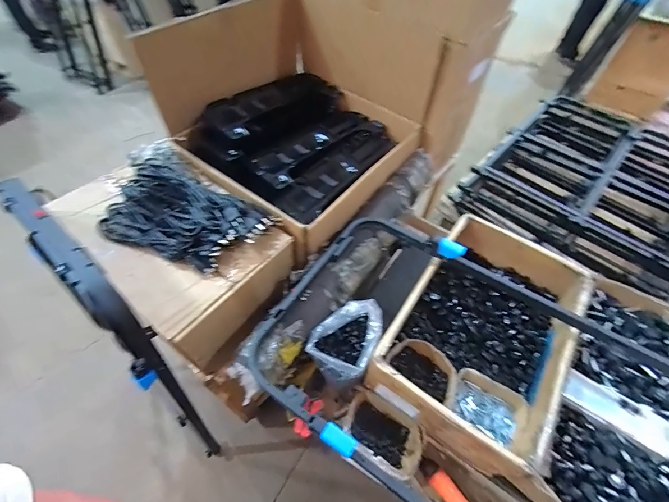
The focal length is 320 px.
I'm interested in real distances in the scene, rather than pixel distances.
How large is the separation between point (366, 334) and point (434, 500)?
38.6 cm

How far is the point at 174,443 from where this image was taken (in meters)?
1.331

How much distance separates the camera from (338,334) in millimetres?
784

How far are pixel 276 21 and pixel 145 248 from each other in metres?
0.865

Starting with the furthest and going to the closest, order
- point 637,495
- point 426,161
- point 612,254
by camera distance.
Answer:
point 612,254 > point 426,161 > point 637,495

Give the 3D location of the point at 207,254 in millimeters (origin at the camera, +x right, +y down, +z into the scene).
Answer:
(-283, 8, 721)

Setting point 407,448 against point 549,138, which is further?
point 549,138

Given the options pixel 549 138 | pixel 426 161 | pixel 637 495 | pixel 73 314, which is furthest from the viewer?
pixel 549 138

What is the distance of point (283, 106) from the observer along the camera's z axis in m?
1.041

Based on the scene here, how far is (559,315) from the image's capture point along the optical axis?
749 mm

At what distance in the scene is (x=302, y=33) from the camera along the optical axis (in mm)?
1133

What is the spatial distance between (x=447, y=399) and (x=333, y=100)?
970 millimetres

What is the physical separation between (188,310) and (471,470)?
733 mm

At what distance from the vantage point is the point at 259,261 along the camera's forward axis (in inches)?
28.86

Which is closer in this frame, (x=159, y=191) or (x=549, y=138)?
(x=159, y=191)

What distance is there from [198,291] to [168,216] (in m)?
0.210

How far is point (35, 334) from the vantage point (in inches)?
72.99

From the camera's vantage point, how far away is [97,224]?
2.584 ft

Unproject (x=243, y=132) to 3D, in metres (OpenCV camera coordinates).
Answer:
(-0.251, -0.327, 0.892)

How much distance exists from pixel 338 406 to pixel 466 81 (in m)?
1.013

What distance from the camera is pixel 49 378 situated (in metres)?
1.463

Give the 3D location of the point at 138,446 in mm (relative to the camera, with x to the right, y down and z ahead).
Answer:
(-820, 817, 1351)

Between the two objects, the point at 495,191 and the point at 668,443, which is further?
the point at 495,191
